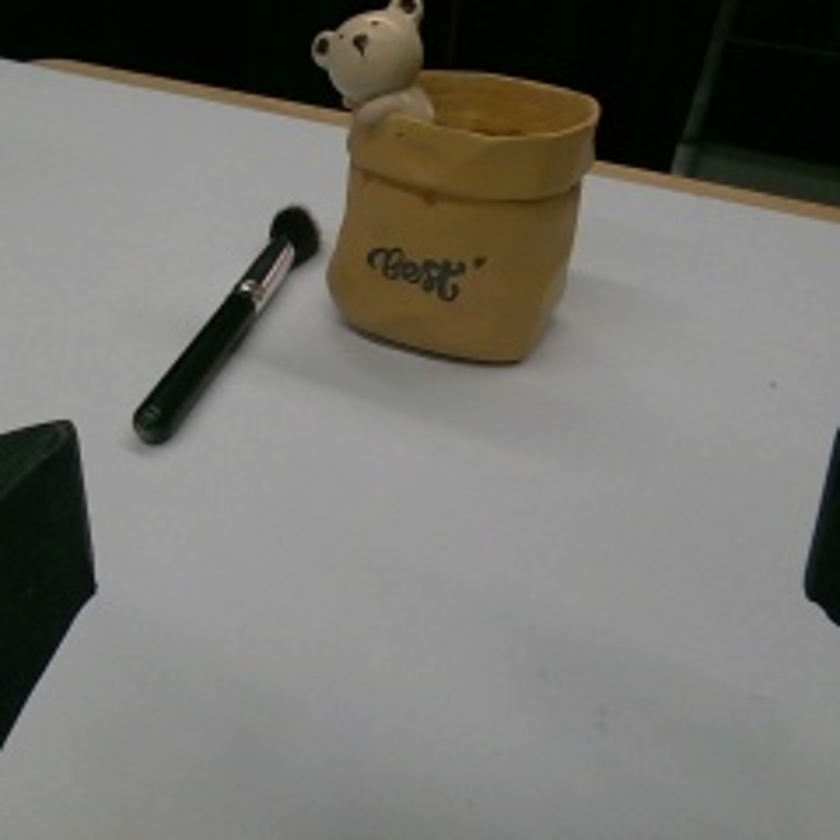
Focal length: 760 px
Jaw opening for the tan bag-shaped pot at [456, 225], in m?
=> It measures about 0.072 meters.
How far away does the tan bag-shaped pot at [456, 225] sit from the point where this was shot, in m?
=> Maybe 0.227 meters.
